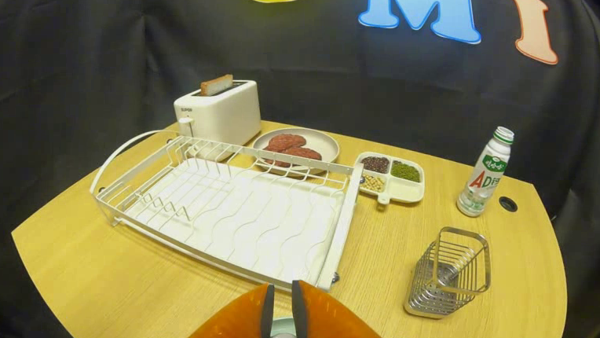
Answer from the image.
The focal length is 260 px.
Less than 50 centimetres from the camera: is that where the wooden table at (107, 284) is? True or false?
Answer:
True.
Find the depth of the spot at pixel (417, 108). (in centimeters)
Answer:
67.3
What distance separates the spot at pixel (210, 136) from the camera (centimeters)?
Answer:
50.7
